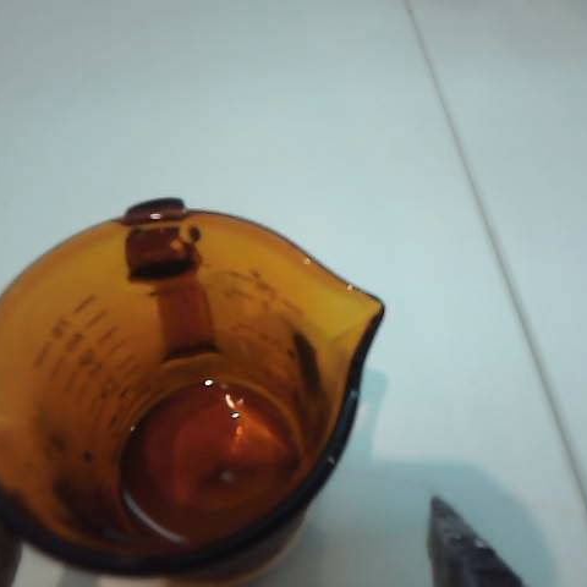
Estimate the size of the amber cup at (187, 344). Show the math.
True size ≈ 6.0 cm
Endpoints: (61, 558), (259, 225)
Size in pixels = sqrt((259 - 61)^2 + (558 - 225)^2) = 387 px
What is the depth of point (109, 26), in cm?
23.8
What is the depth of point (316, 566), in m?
0.124
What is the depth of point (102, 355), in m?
0.113
